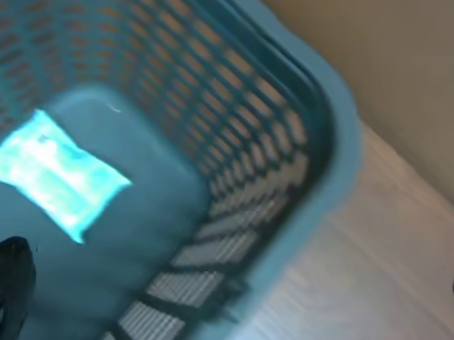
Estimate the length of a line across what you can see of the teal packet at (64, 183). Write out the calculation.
True size ≈ 13.0 cm
Opposite edges: (6, 137), (100, 212)
Apparent size = √((100 - 6)² + (212 - 137)²) = 120 px
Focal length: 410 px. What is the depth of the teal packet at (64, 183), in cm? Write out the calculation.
Depth = focal length · true size / apparent size = 410 · 13.0 / 120 = 44.4 cm
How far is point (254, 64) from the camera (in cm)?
31.7
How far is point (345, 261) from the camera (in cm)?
53.7
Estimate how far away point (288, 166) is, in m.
0.32
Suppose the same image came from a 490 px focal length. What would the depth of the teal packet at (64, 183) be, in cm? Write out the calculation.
Depth = focal length · true size / apparent size = 490 · 13.0 / 120 = 53.1 cm
